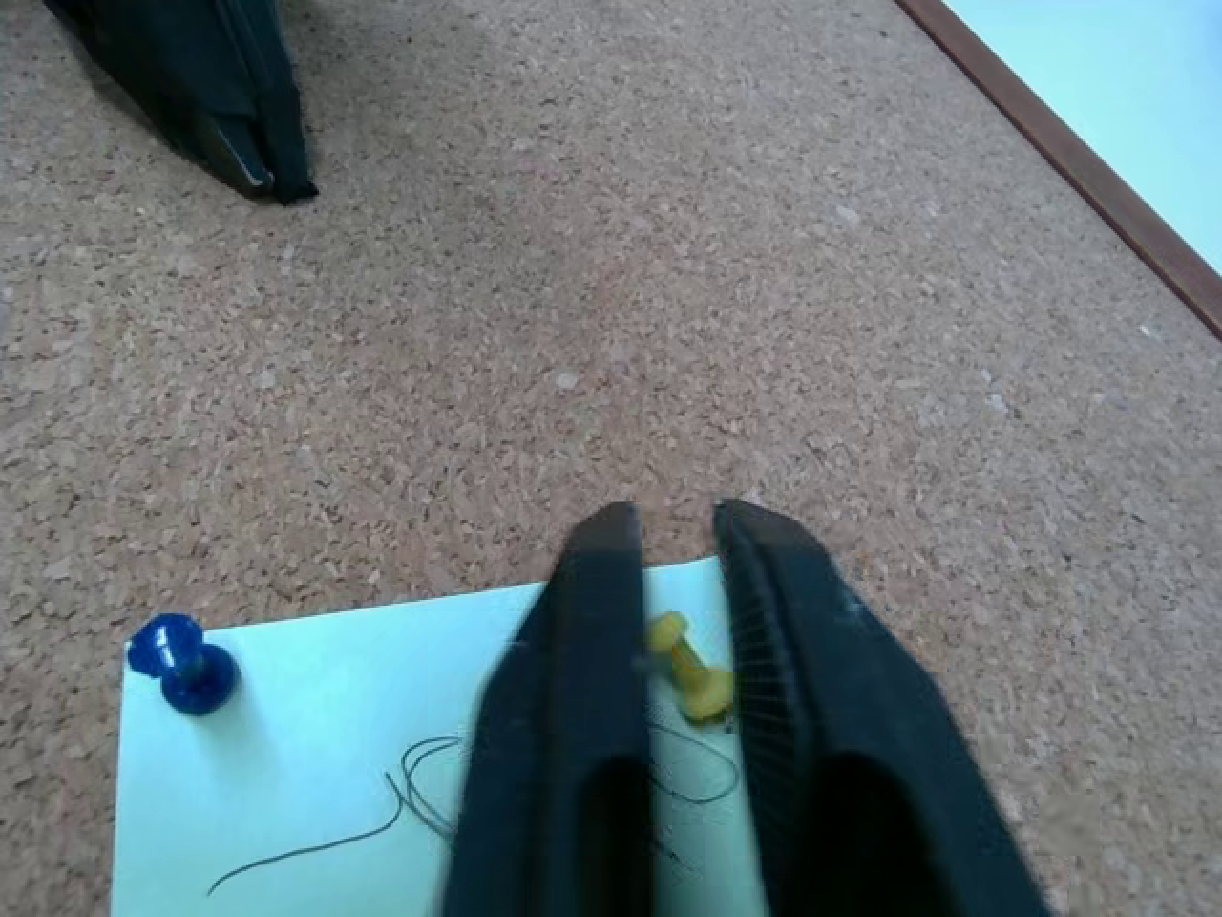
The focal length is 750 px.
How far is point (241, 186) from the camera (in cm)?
12.6
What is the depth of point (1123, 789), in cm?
10.4
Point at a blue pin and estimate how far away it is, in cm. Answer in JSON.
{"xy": [197, 673], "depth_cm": 8.0}
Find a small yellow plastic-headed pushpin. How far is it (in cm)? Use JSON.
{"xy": [707, 688], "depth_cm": 9.3}
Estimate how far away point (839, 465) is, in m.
0.125
